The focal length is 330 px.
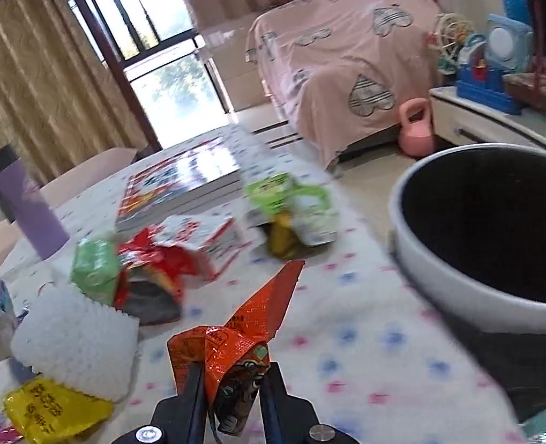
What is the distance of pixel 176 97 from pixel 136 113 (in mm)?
1435

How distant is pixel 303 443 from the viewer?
0.213 ft

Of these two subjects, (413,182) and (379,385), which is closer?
(379,385)

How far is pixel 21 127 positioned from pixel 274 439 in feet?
8.78

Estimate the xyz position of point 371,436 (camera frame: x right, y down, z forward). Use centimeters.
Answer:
(4.8, 9.4, 12.2)

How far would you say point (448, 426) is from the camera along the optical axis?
0.11m

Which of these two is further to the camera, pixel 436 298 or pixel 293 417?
pixel 436 298

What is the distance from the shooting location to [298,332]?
0.623 ft

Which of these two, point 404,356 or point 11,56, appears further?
point 11,56

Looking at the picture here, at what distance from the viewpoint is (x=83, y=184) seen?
1495 millimetres

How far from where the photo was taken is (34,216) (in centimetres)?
40.8

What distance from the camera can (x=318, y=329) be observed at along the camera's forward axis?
18.7 centimetres

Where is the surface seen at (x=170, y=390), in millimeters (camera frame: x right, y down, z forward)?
(-62, 102, 176)

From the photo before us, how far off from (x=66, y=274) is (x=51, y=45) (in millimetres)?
2314

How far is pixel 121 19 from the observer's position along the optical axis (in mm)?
2936

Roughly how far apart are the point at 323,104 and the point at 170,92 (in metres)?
2.65

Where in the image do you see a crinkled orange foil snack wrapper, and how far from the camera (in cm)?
[240, 337], 10.1 cm

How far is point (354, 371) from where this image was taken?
0.511 feet
